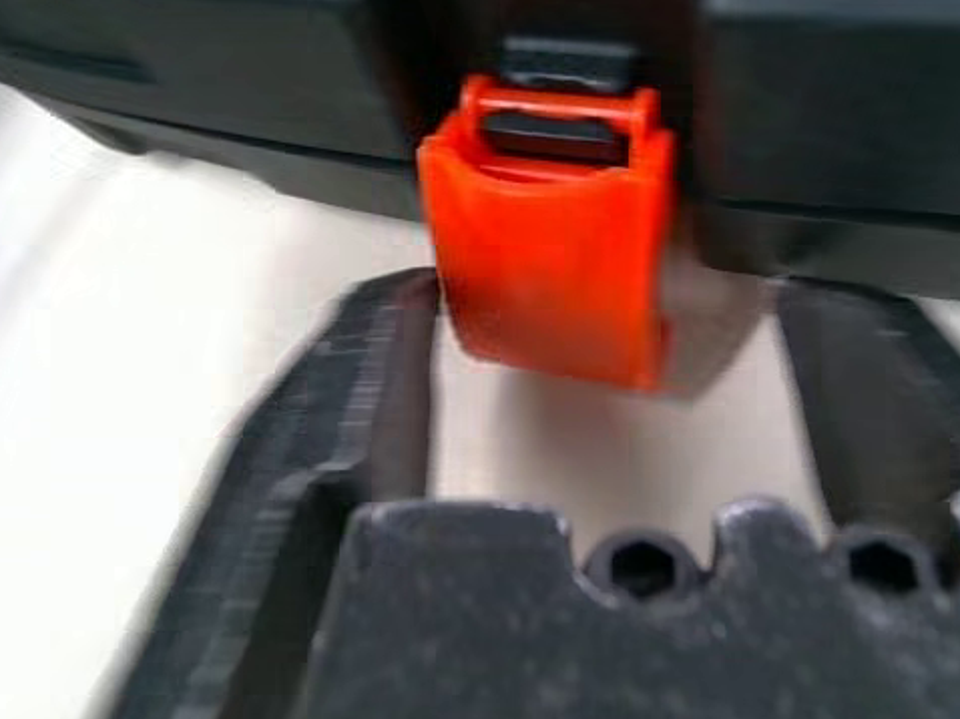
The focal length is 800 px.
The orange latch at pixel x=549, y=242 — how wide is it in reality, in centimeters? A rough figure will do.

Somewhere near 3 cm.

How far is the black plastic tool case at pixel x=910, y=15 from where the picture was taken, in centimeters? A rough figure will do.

Roughly 7 cm from the viewpoint.

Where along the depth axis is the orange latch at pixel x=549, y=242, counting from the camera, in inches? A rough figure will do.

The camera is 4 in from the orange latch at pixel x=549, y=242.

